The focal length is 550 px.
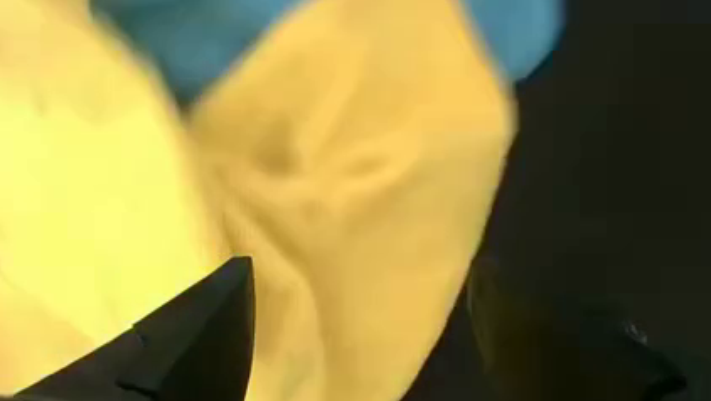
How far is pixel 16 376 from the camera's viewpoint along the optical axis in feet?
0.652

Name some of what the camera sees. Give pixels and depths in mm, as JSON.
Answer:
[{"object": "yellow towel", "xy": [327, 209], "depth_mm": 207}]

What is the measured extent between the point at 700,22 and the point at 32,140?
287mm

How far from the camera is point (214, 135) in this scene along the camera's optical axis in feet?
0.719

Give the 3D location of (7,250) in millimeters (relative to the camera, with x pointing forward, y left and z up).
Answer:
(188, 127, -18)

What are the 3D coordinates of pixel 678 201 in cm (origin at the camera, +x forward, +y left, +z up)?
(24.5, -13.8, 0.0)

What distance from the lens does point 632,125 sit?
0.819ft

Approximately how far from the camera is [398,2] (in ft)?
0.710

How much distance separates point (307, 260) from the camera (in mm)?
209

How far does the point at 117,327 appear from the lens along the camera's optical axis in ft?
0.600

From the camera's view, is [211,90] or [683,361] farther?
[211,90]

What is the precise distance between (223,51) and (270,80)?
22mm

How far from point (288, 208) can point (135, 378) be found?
5.87 inches

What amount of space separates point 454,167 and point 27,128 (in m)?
0.158

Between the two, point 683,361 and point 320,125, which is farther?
point 320,125

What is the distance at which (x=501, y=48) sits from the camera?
0.236 m

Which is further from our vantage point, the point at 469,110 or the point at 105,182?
the point at 469,110

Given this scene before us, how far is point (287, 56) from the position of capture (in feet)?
0.693
